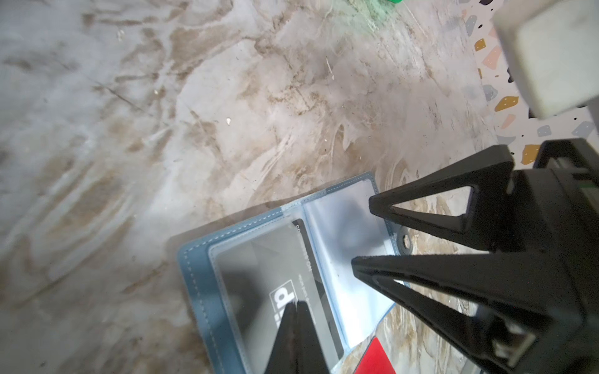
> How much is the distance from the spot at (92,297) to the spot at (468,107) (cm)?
52.5
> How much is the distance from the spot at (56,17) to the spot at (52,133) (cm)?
4.8
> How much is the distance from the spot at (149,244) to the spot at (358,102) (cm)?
19.2
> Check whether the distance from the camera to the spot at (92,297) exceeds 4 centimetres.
Yes.
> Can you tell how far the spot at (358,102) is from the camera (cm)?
19.8
